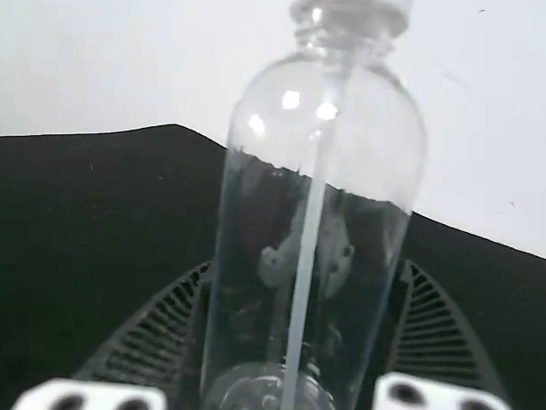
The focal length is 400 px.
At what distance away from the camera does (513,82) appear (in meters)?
0.285

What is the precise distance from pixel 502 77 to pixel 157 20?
38.5 cm

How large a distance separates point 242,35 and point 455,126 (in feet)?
0.756

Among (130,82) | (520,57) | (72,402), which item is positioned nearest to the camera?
(72,402)

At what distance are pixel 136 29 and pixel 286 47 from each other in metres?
0.234

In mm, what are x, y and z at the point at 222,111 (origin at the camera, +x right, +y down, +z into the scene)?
(-57, -105, 450)

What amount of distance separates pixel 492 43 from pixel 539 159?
88 millimetres

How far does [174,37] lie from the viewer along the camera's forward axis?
47.3cm

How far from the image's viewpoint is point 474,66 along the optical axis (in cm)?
29.6

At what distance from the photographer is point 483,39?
0.288m

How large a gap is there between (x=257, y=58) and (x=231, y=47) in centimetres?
3.7

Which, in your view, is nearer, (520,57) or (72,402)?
(72,402)

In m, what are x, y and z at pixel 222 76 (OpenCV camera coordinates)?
(-0.056, -0.142, 0.440)

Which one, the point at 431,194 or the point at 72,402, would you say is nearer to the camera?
the point at 72,402

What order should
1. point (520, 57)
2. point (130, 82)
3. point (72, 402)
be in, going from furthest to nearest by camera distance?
point (130, 82), point (520, 57), point (72, 402)

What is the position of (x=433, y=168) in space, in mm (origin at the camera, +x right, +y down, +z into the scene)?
(129, -29, 327)

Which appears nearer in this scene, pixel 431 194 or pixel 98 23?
pixel 431 194

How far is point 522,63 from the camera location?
0.279 meters

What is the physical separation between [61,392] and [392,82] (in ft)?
1.078

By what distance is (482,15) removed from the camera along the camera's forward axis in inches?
11.24

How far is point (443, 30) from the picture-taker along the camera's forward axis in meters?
0.303

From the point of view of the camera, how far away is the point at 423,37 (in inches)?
12.33

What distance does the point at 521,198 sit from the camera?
0.968 ft
